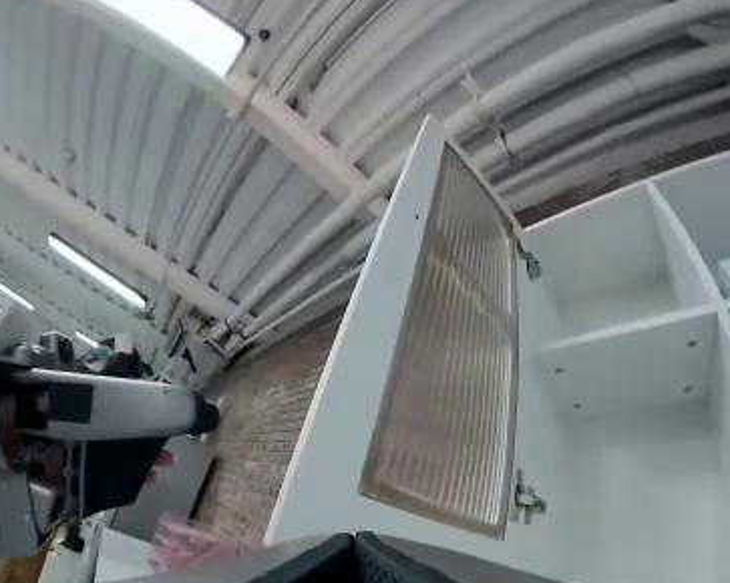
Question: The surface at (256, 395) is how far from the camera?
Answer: ~2.25 metres.

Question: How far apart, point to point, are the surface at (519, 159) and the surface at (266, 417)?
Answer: ~1.98 metres.

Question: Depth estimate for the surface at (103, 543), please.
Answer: ~0.92 metres.

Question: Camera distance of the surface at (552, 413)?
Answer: ~0.45 metres.

